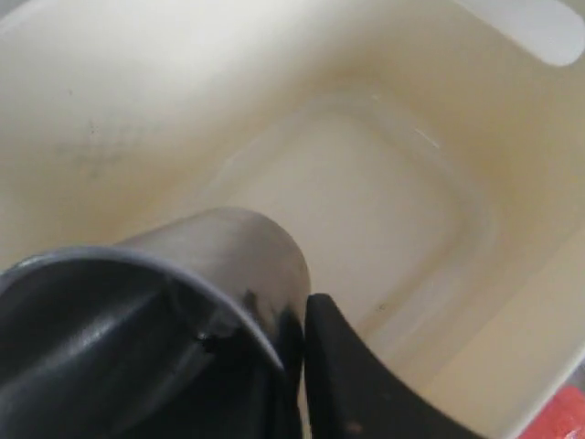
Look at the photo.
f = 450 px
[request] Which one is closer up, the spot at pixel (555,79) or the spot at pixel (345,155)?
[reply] the spot at pixel (555,79)
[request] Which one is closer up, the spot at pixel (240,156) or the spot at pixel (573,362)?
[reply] the spot at pixel (573,362)
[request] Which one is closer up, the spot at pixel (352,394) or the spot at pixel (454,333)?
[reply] the spot at pixel (352,394)
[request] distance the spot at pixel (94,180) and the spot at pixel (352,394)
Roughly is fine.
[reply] about 7 inches
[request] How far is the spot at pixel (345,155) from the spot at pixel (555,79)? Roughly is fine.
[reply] about 5 inches
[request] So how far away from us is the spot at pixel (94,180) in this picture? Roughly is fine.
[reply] about 8 inches
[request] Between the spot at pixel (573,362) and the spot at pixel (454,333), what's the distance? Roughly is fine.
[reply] about 5 inches
